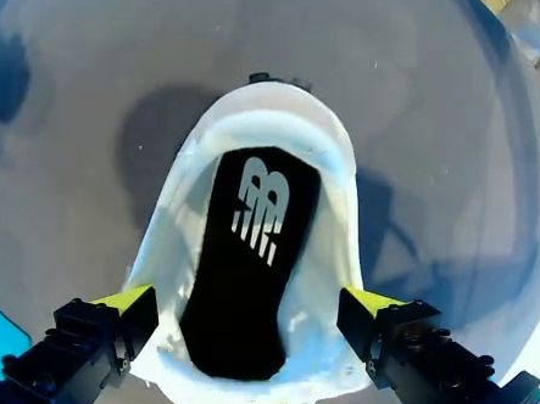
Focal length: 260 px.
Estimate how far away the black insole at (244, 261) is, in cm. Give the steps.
Actual size ~ 5.3 cm
Endpoints: (201, 253), (290, 271)
Size in the image = sqrt((290 - 201)**2 + (271 - 253)**2) = 91 px
Distance from the camera = focal length * actual size / size in the image = 260 * 5.3 / 91 = 15.1 cm
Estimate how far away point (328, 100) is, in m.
0.180
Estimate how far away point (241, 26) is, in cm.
17.1
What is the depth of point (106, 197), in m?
0.185
